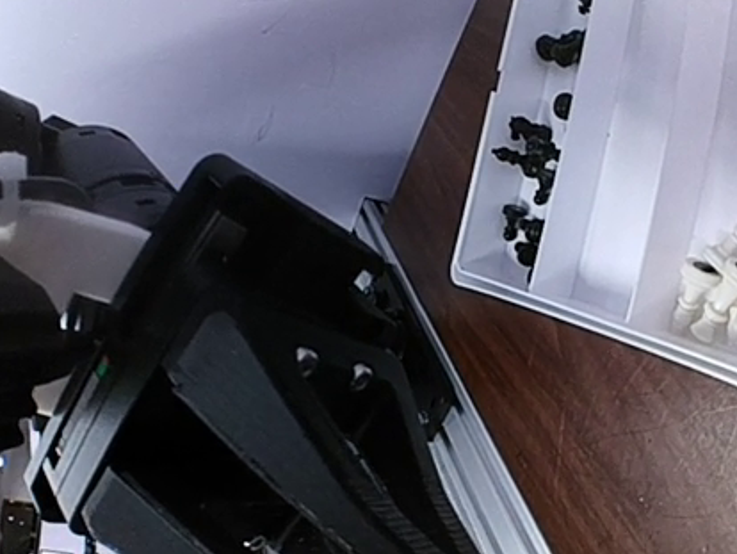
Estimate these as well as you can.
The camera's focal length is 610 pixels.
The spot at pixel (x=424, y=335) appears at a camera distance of 0.513 m.
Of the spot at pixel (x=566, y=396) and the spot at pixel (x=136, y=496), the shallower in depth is the spot at pixel (x=136, y=496).
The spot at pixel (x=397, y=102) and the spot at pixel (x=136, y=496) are 0.562 m apart.
